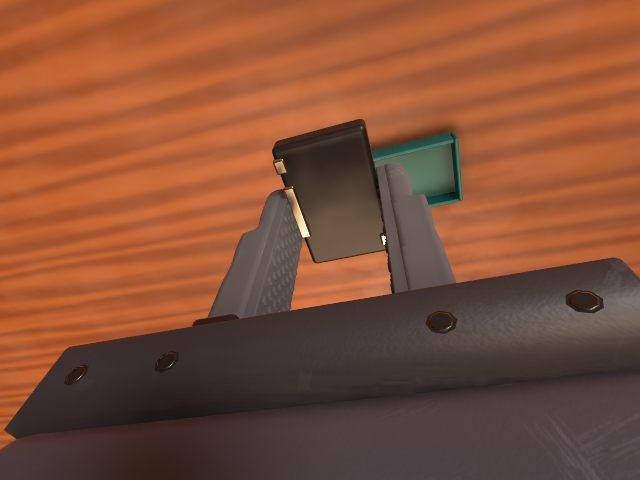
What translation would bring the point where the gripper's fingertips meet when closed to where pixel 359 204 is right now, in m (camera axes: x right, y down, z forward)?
(0.008, 0.004, -0.010)

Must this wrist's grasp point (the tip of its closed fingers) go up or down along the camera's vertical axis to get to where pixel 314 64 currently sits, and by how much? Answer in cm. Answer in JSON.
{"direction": "up", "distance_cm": 9.8}

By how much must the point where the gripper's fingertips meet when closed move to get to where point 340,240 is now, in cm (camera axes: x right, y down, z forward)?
(0.1, 1.8, 0.0)

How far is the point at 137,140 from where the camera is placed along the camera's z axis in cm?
28.3

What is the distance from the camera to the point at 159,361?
0.071m

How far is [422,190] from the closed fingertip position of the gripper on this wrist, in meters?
0.152

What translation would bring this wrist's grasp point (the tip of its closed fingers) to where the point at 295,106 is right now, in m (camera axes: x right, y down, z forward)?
(-0.025, -0.076, 0.106)

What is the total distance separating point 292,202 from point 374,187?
0.105ft

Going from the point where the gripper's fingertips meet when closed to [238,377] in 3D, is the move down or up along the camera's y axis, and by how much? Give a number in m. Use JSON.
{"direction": "down", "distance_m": 0.040}

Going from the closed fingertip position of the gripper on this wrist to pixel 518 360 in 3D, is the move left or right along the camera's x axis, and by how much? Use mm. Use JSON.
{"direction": "right", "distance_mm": 19}

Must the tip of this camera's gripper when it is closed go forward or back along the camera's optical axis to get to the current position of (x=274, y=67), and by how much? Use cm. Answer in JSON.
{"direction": "forward", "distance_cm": 9.2}

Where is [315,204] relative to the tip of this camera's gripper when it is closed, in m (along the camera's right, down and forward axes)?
(-0.009, 0.004, -0.009)

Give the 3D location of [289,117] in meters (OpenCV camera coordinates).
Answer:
(-0.022, -0.087, 0.266)

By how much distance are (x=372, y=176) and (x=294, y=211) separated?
33mm

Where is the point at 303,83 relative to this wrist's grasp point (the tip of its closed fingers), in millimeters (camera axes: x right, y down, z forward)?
(-19, -88, 97)

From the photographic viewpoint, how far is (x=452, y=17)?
8.85 inches

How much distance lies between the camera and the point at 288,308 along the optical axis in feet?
0.393

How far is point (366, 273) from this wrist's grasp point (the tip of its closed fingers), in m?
0.198

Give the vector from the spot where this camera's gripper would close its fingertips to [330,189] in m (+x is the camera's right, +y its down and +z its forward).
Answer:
(-0.004, -0.002, -0.013)

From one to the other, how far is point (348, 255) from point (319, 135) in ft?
0.173
